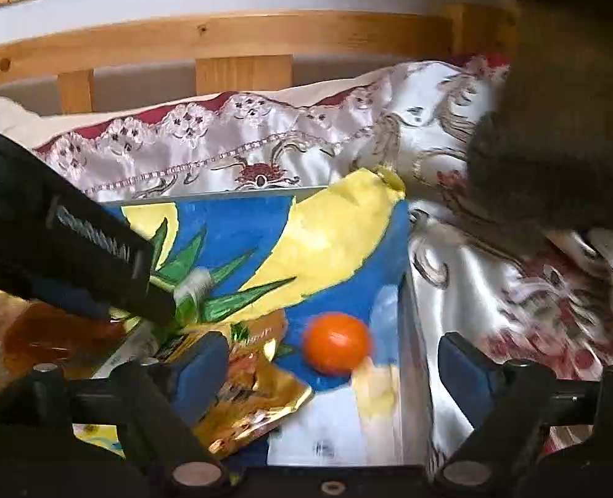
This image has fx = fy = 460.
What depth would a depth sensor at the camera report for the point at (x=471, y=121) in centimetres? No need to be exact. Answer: 33 centimetres.
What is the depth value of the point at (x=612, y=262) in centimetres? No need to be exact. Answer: 20 centimetres.
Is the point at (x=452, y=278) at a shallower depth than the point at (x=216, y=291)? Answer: Yes.
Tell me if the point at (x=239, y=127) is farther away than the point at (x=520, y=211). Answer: Yes.
